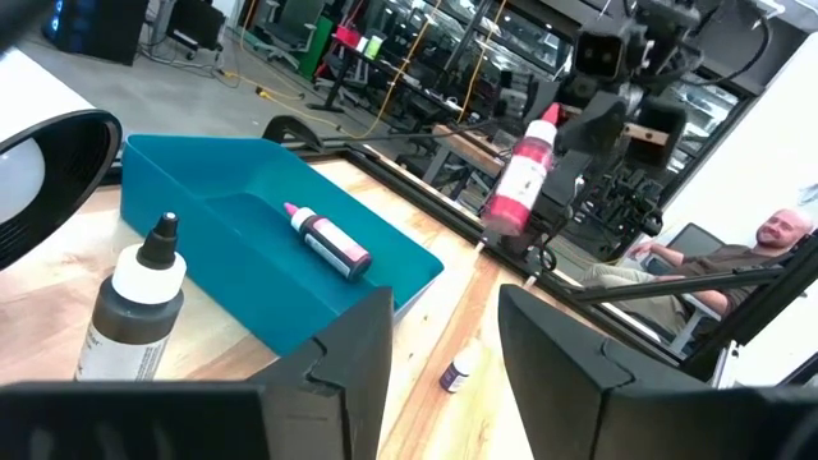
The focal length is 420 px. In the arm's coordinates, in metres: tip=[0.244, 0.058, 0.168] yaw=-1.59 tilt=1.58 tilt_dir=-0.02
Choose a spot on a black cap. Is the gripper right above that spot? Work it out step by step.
Black cap: at (157, 251)
Spot straight below the gripper: below the image
Error right in the image ≈ -0.098 m
Error up in the image ≈ 0.067 m
Image right, in the arm's axes = (cos(yaw), sin(yaw)) = (cos(-1.59), sin(-1.59)) = (-0.019, -1.000)
Image up, in the arm's axes = (-sin(yaw), cos(yaw)) = (1.000, -0.019)
Move = error right × image right + error up × image up = -0.098 × (-0.019, -1.000) + 0.067 × (1.000, -0.019) = (0.069, 0.097) m
New position = tip + move = (0.244, 0.058) + (0.069, 0.097) = (0.313, 0.155) m
Distance to move = √(0.069² + 0.097²) = 0.119 m
Lined up (within 0.02 m)? 0.119 ≥ 0.02, so no
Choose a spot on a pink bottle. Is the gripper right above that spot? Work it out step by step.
Pink bottle: at (327, 240)
Spot straight below the gripper: below the image
Error right in the image ≈ -0.038 m
Error up in the image ≈ 0.309 m
Image right, in the arm's axes = (cos(yaw), sin(yaw)) = (cos(-1.59), sin(-1.59)) = (-0.019, -1.000)
Image up, in the arm's axes = (-sin(yaw), cos(yaw)) = (1.000, -0.019)
Move = error right × image right + error up × image up = -0.038 × (-0.019, -1.000) + 0.309 × (1.000, -0.019) = (0.310, 0.032) m
New position = tip + move = (0.244, 0.058) + (0.310, 0.032) = (0.554, 0.090) m
Distance to move = √(0.310² + 0.032²) = 0.312 m
Lined up (within 0.02 m)? 0.312 ≥ 0.02, so no
